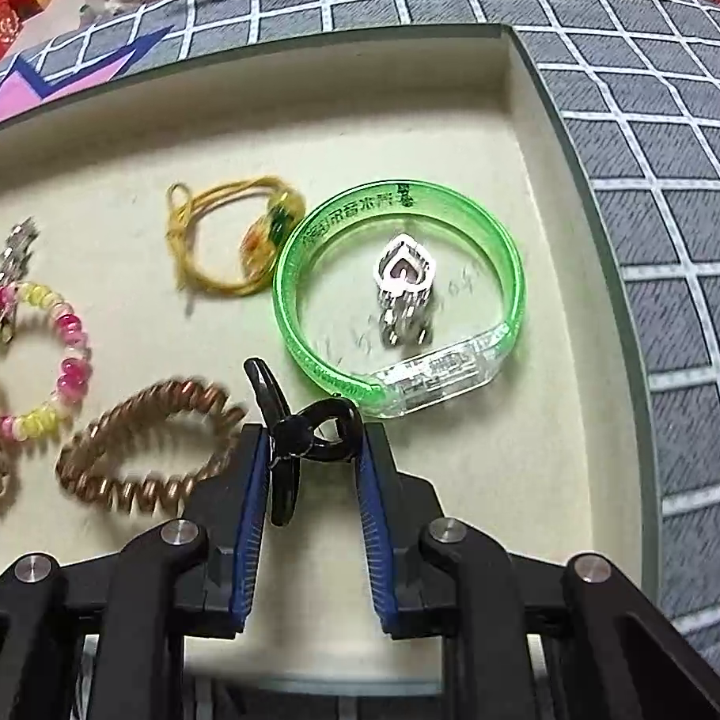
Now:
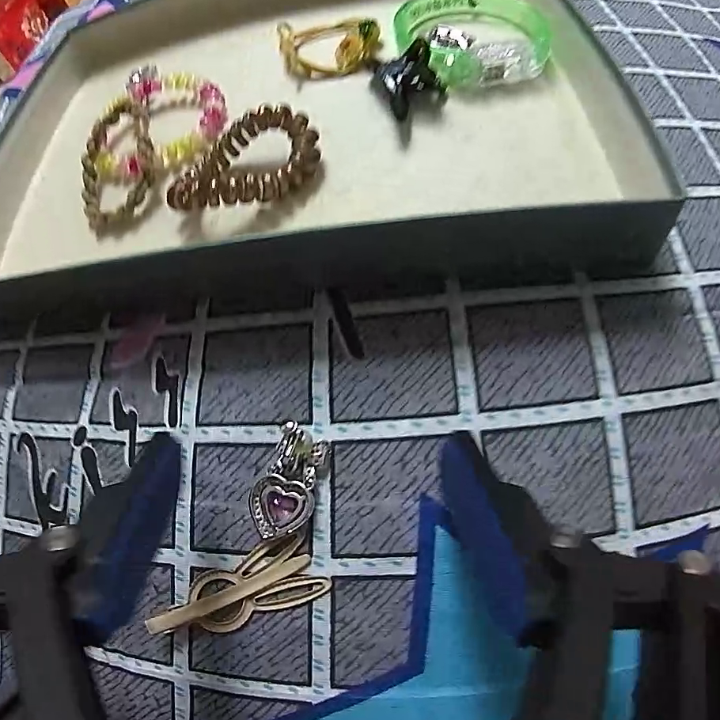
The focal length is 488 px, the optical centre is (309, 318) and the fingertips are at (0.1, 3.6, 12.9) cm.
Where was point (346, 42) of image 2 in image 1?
[253, 240]
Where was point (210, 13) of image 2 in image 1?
[117, 130]
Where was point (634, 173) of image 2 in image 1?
[614, 532]
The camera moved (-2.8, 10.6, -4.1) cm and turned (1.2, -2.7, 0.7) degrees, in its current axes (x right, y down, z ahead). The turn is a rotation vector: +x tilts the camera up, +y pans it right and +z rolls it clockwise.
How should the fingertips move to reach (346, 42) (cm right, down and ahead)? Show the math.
In image 1: (253, 240)
Lens distortion: too large to triangulate
Estimated depth ≈ 20.1 cm
Right of the camera ≈ 1.7 cm
Down from the camera ≈ -12.9 cm
From the fingertips = (right, down, depth) - fingertips = (1.7, -12.9, 20.1) - (0.1, 3.6, 12.9) = (1.6, -16.5, 7.2) cm
Between the fingers? no
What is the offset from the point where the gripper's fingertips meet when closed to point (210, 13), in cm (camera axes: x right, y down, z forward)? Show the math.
In image 1: (117, 130)
Lens distortion: too large to triangulate
Estimated depth ≈ 25.3 cm
Right of the camera ≈ -6.0 cm
Down from the camera ≈ -18.7 cm
From the fingertips = (right, down, depth) - fingertips = (-6.0, -18.7, 25.3) - (0.1, 3.6, 12.9) = (-6.1, -22.3, 12.4) cm
Between the fingers? no
